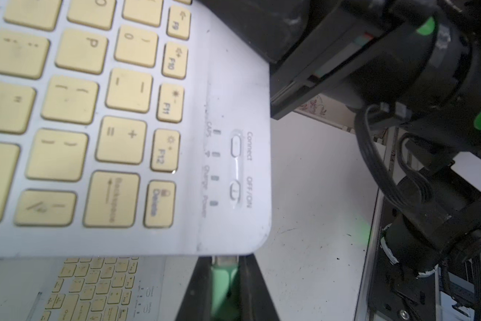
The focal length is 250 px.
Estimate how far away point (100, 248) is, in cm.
7.1
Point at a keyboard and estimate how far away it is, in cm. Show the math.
Pixel: (99, 295)
Endpoints: (36, 297), (160, 293)
Apparent size = sqrt((160 - 36)^2 + (297 - 293)^2) = 124 px
Actual size ≈ 14.9 cm
Depth = focal length * actual size / apparent size = 250 * 14.9 / 124 = 30.0 cm
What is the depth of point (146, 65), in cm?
9.3
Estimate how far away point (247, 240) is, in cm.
8.6
